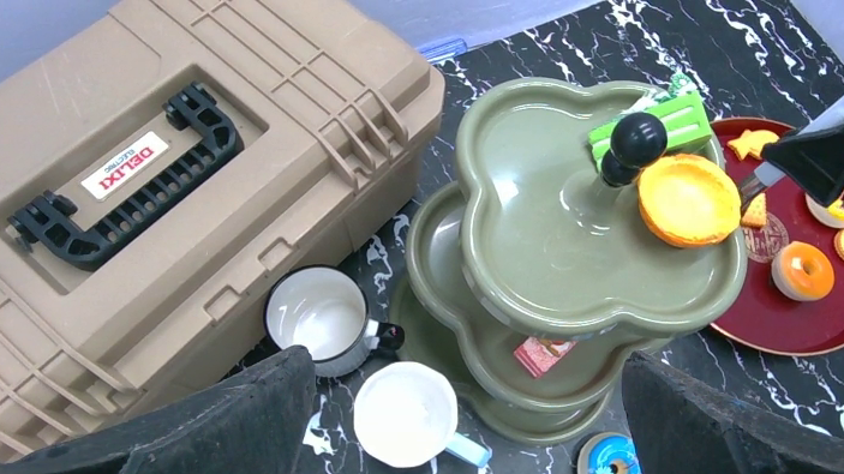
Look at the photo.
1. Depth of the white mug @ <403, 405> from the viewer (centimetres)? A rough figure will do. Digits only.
42
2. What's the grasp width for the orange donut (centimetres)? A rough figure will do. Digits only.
7
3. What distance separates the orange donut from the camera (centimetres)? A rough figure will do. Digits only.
58
